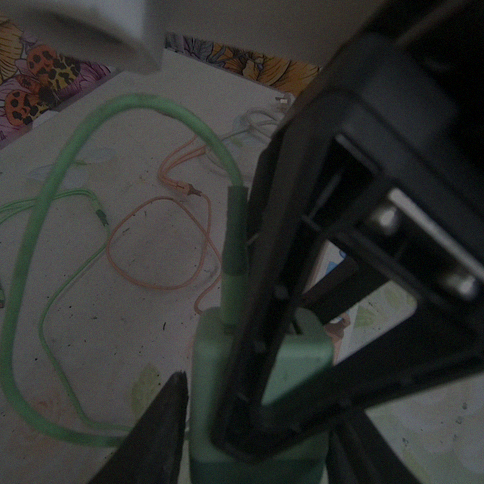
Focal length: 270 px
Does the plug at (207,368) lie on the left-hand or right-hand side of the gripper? From what I can see, left.
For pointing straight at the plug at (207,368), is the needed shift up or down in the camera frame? Shift up, then it points at the plug at (207,368).
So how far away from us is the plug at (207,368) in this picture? Around 7.2 cm.
